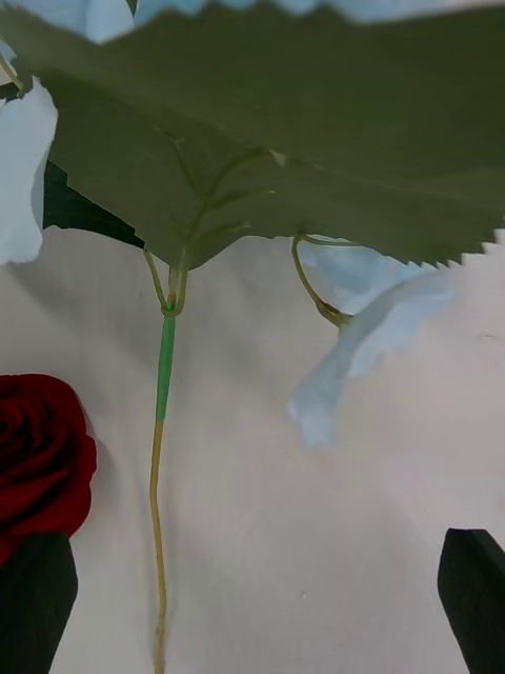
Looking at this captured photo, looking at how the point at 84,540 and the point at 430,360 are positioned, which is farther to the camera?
the point at 84,540

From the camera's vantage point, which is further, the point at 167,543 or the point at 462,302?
the point at 167,543

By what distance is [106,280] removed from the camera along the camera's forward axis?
0.573 feet

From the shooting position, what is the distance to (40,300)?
0.594 ft

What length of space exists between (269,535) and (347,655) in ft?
0.23

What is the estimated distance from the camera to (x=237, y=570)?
0.633ft

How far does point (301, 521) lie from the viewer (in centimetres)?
18.3

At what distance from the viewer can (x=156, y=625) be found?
0.21 m

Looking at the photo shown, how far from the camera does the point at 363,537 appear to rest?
0.589 ft

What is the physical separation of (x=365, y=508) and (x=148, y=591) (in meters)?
0.12

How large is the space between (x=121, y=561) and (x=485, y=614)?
0.17 metres

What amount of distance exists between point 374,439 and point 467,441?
0.119 ft

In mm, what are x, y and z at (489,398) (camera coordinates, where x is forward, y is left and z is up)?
(160, -94, -23)

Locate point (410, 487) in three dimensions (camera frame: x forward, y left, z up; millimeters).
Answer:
(172, -68, -62)

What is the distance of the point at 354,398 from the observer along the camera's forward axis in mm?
168

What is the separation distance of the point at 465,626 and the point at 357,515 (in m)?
0.09

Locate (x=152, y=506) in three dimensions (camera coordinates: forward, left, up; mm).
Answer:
(193, 45, -79)

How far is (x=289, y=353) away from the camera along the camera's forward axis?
169 millimetres

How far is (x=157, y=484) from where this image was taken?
190 mm

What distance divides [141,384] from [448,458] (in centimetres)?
13.2
